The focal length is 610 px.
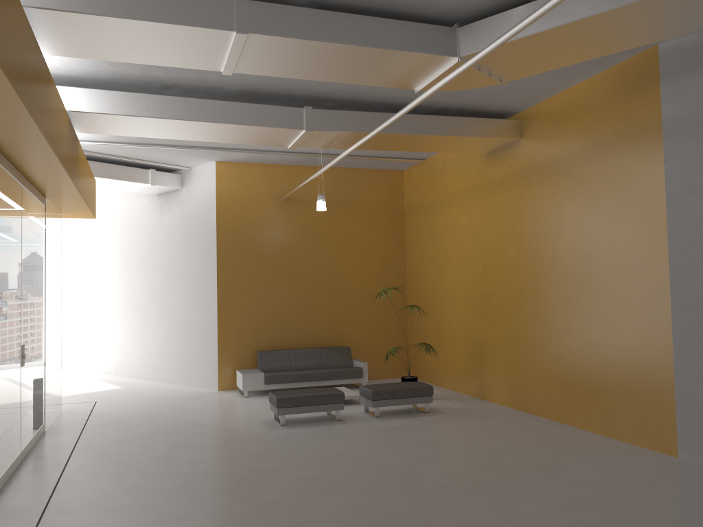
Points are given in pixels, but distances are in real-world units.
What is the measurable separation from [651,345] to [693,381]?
566 mm

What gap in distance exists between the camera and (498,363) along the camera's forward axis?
976 cm

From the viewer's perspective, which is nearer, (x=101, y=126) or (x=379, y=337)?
(x=101, y=126)

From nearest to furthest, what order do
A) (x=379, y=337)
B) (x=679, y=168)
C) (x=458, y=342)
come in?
(x=679, y=168)
(x=458, y=342)
(x=379, y=337)

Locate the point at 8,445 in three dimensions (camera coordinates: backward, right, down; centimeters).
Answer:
(-629, -354, 188)

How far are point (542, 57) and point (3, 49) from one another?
15.3ft

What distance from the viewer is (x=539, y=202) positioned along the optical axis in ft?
28.6

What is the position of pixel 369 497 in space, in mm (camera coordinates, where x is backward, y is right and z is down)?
(-5457, 163, 2095)

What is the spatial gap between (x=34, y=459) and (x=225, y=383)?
4988 millimetres

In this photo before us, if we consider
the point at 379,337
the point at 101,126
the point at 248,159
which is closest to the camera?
the point at 101,126

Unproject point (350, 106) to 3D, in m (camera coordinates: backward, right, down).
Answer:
(-8.71, -0.01, -2.24)

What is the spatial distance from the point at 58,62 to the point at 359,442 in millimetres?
5641

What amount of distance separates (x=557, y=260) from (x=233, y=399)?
19.7ft

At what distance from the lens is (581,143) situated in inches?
311

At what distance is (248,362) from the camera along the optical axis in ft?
39.4

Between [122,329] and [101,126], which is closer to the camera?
[101,126]

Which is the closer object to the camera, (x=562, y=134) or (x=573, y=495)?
(x=573, y=495)

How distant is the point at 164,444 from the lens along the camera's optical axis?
7601 millimetres

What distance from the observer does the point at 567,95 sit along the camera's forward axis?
815 centimetres

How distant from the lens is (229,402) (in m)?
10.5

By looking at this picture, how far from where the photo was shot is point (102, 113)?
7290mm

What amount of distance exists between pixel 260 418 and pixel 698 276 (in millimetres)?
6083

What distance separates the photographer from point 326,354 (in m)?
12.1
